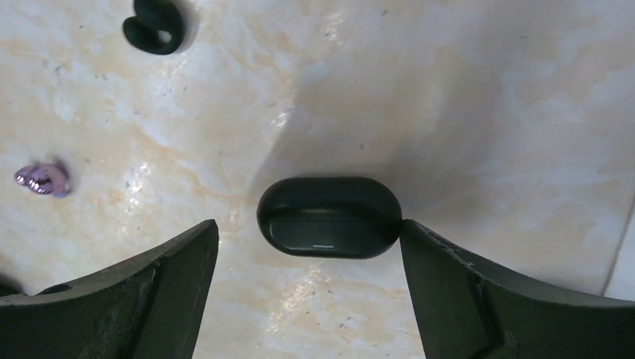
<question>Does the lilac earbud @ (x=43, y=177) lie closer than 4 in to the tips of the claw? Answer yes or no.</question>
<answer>No</answer>
